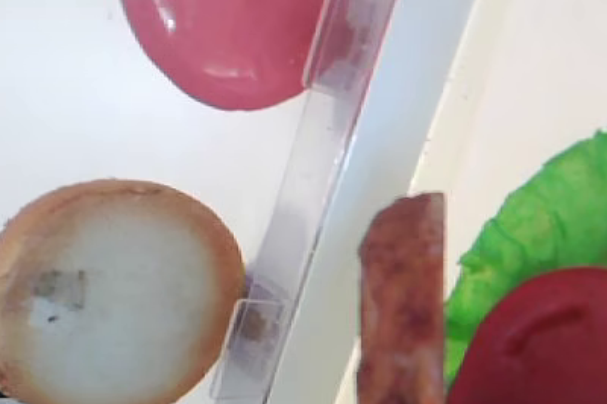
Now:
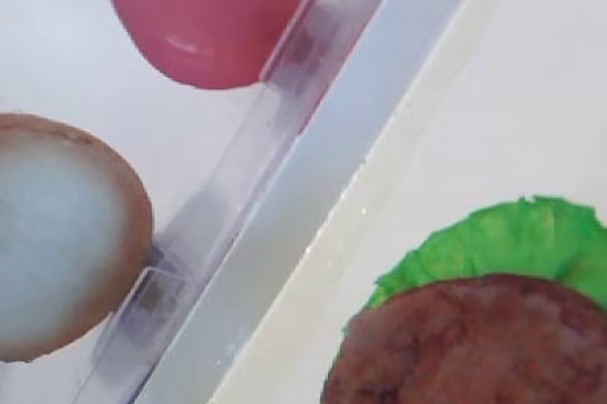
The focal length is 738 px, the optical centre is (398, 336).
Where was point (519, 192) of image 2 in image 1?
[596, 126]
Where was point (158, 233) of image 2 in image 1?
[250, 262]
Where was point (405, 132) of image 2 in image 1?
[463, 95]
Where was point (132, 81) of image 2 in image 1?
[197, 121]
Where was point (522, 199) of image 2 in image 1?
[599, 132]
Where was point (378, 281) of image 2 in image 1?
[461, 261]
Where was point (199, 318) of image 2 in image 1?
[298, 339]
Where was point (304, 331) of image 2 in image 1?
hidden
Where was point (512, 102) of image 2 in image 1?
[570, 28]
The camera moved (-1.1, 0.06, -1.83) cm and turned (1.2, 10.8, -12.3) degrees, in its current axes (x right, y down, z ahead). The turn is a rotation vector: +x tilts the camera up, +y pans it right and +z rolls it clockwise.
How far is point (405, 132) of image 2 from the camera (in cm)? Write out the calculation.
Same point in image 1: (463, 95)
Lens distortion: small
Without the rotation = (463, 95) rotated by (-1.2, -10.8, 12.3) degrees = (372, 117)
Shift in x = 372 − 405 = -33 px
Pixels from centre = 372 − 398 = -26 px
Depth = (focal length × move right − pixels from centre × move ahead) / shift = (738 × (-1.1) − (-26) × (-1.83)) / (-33) = (-811.8 − 47.58) / (-33) = -859.38 / (-33) = 26.0 cm
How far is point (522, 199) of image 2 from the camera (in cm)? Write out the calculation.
Same point in image 1: (599, 132)
Lens distortion: small
Without the rotation = (599, 132) rotated by (-1.2, -10.8, 12.3) degrees = (491, 187)
Shift in x = 491 − 522 = -31 px
Pixels from centre = 491 − 398 = 93 px
Depth = (focal length × move right − pixels from centre × move ahead) / shift = (738 × (-1.1) − 93 × (-1.83)) / (-31) = (-811.8 − (-170.19)) / (-31) = -641.61 / (-31) = 20.7 cm
